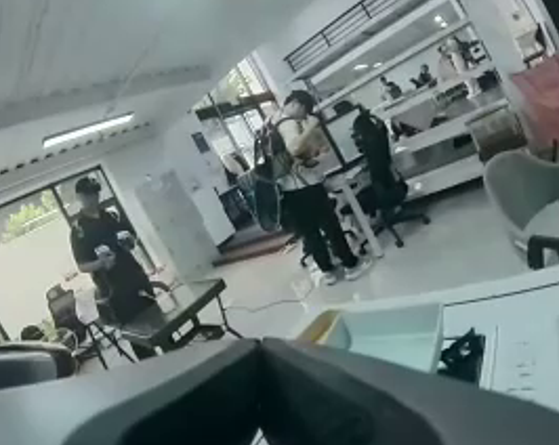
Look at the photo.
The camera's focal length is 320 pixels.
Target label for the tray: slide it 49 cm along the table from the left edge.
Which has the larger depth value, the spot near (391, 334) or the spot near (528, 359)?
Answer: the spot near (391, 334)
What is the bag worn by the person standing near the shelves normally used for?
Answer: Carrying belongings
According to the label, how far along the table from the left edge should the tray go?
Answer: The tray should go 49 cm along the table from the left edge.
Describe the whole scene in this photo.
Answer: The photo shows a tilted view of a bright indoor workspace with white walls, windows and a large white shelving unit. One person in dark clothes stands at the left by a dark table, and another in a light top and dark trousers stands nearer the middle. Chairs are placed around the room, and a light-coloured tray sits on a surface in the foreground.
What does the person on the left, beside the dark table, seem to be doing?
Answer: Holding something in both hands
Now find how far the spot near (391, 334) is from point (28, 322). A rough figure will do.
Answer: approximately 5.0 m
